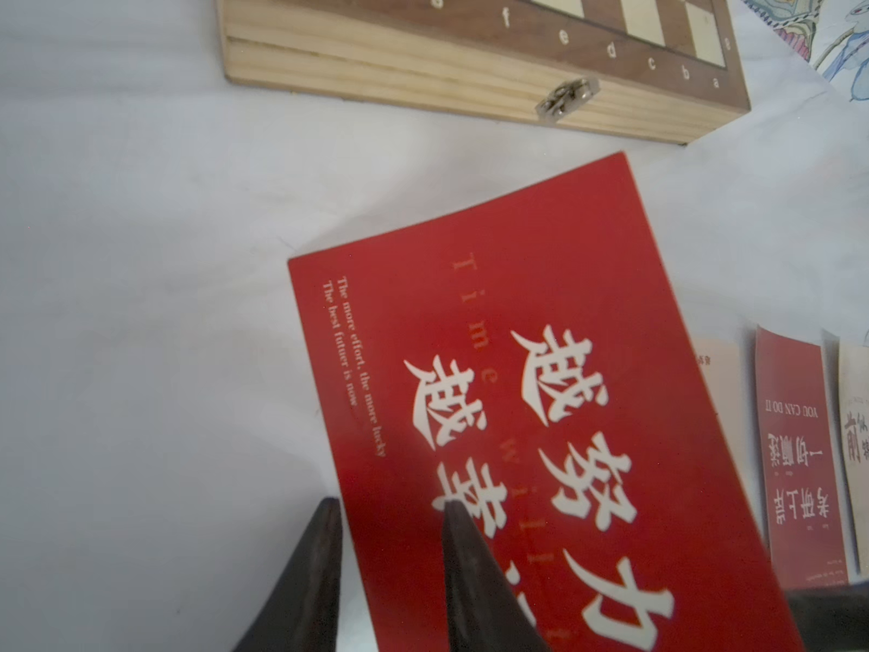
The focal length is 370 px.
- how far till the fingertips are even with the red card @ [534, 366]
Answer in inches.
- 0.5 inches
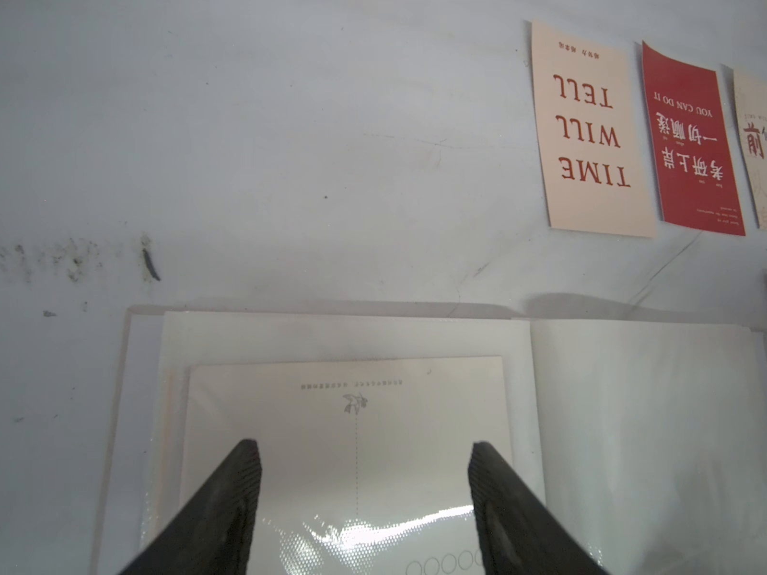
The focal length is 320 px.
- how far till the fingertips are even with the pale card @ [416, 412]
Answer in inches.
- 1.7 inches
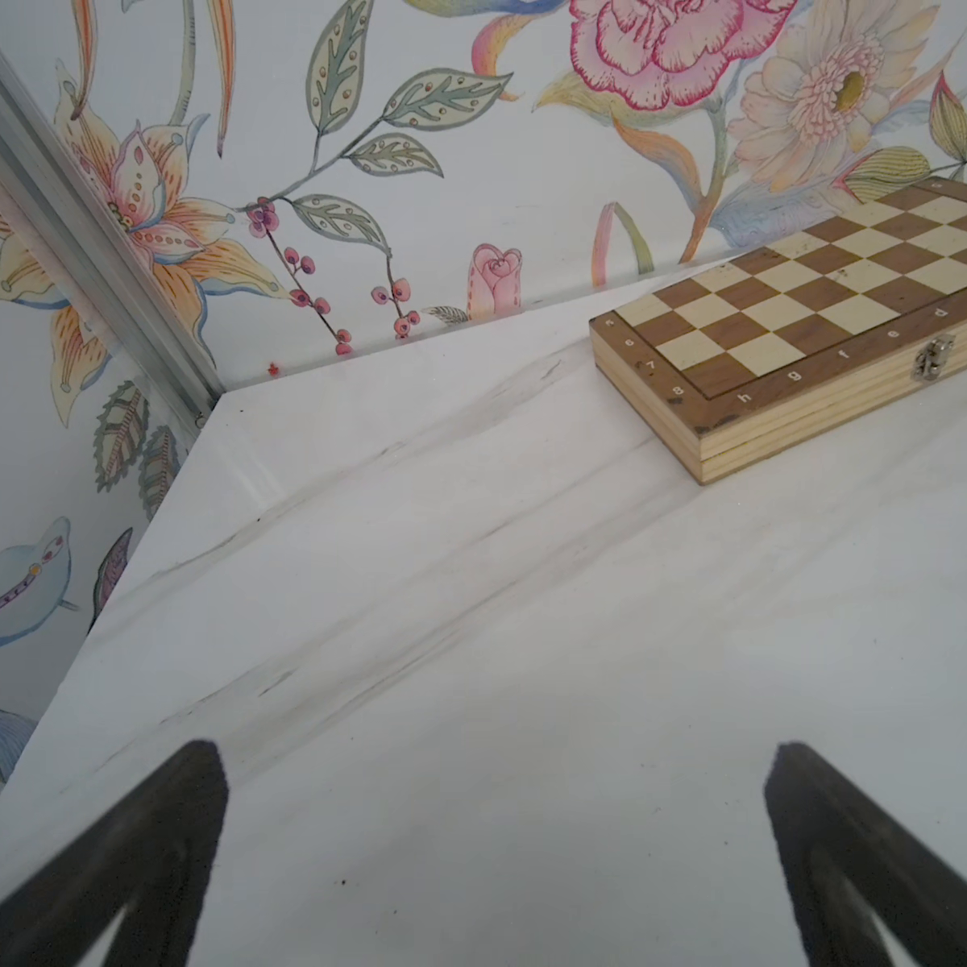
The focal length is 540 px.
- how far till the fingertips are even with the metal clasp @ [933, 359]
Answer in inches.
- 7.2 inches
